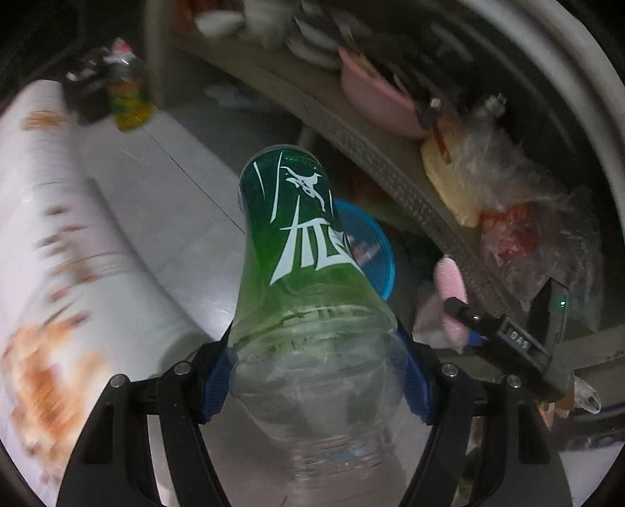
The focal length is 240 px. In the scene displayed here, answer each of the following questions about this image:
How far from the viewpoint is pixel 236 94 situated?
0.73m

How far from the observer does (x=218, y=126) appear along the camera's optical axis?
711 millimetres

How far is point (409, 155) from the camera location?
0.39 metres

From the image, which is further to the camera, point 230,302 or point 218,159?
point 218,159

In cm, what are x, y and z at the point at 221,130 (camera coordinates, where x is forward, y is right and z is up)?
(70.9, -32.1, 46.6)

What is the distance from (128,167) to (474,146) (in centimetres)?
90.9

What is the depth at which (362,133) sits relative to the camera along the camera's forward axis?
366 millimetres

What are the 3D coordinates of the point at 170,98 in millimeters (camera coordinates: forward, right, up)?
(634, -539, 627)

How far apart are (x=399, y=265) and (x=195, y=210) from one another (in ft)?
2.13

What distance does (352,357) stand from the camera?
7.6 cm

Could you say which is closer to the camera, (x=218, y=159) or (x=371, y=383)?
(x=371, y=383)

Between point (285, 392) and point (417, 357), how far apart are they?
0.172 feet

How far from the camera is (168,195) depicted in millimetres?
587

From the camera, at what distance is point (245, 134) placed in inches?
28.84

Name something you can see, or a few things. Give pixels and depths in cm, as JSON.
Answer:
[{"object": "green-labelled plastic bottle", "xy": [301, 250], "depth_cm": 10.0}]

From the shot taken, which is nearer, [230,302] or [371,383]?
[371,383]

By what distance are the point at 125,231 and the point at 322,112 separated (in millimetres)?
586

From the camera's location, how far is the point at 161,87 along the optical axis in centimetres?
55.4
